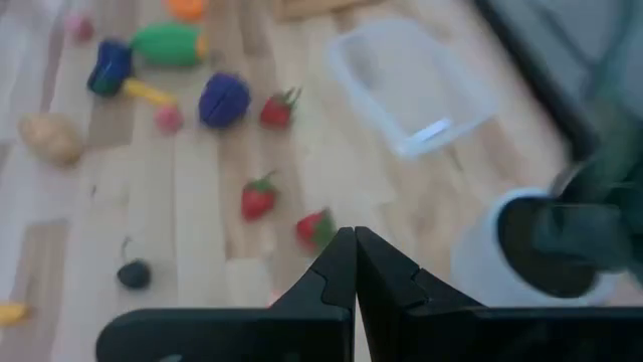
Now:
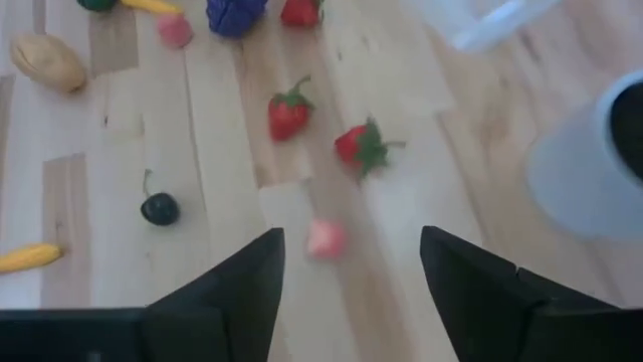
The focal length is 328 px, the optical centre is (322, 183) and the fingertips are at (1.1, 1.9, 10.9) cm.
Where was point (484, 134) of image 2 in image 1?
[418, 225]
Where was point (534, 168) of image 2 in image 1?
[456, 258]
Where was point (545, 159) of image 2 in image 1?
[460, 250]
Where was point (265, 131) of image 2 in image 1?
[238, 211]
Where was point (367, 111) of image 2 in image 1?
[324, 199]
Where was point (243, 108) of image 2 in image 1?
[220, 189]
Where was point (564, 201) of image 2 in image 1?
[473, 285]
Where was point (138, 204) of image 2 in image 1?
[114, 269]
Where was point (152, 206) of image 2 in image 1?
[128, 272]
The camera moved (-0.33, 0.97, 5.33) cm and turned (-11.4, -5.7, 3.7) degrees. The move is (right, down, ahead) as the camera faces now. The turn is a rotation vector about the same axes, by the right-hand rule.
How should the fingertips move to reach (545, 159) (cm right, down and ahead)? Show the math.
Match in image 1: (460, 250)
Lens distortion: small
Corrected for the turn = (460, 250) rotated by (11.4, 5.7, -3.7) degrees = (499, 175)
Disparity in x = 499 - 545 = -46 px
Pixels from centre = 499 - 322 = 177 px
Depth = (focal length × move right - pixels from centre × move ahead) / disparity = (328 × (-0.33) - 177 × 5.33) / (-46) = (-108.24 - 943.41) / (-46) = -1051.65 / (-46) = 22.9 cm
Right of the camera = (x - centre x) × depth / focal length = (545 - 322) × 22.9 / 328 = 15.6 cm
Down from the camera = (y - centre y) × depth / focal length = (159 - 183) × 22.9 / 328 = -1.7 cm
Offset = (right, down, depth) - fingertips = (15.6, -1.7, 22.9) - (1.1, 1.9, 10.9) = (14.5, -3.6, 12.0) cm
Would closing now pinch that exact spot? no
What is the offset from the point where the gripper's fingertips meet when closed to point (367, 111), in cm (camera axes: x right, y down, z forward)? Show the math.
Match in image 1: (324, 199)
Lens distortion: small
Corrected for the turn = (324, 199) rotated by (11.4, 5.7, -3.7) degrees = (356, 132)
Disparity in y = 132 - 111 = 21 px
Pixels from centre = 132 - 183 = -51 px
Depth = (focal length × move down - pixels from centre × move ahead) / disparity = (328 × 0.97 - (-51) × 5.33) / 21 = (318.16 - (-271.83)) / 21 = 589.99 / 21 = 28.1 cm
Right of the camera = (x - centre x) × depth / focal length = (367 - 322) × 28.1 / 328 = 3.9 cm
Down from the camera = (y - centre y) × depth / focal length = (111 - 183) × 28.1 / 328 = -6.2 cm
Offset = (right, down, depth) - fingertips = (3.9, -6.2, 28.1) - (1.1, 1.9, 10.9) = (2.8, -8.1, 17.2) cm
Would closing now pinch that exact spot? no
